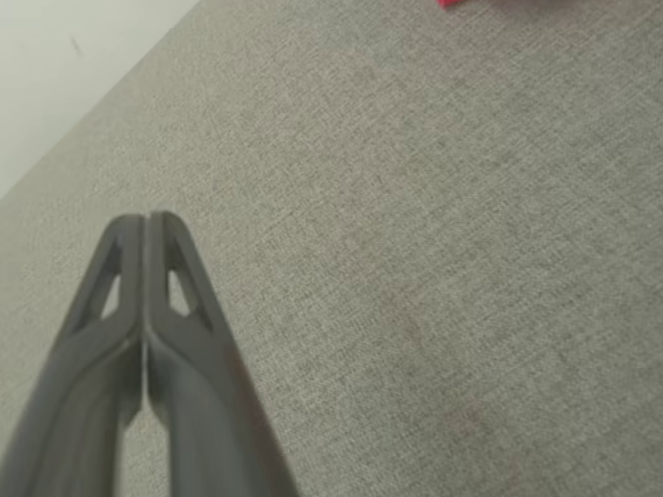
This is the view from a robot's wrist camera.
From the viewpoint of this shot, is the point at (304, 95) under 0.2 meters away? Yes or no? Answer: no
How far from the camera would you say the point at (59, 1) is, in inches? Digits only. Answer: 21.2
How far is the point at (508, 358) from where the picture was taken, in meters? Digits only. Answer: 0.175
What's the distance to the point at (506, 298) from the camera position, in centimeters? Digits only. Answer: 18.3
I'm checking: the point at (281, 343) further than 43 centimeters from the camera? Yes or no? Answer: no
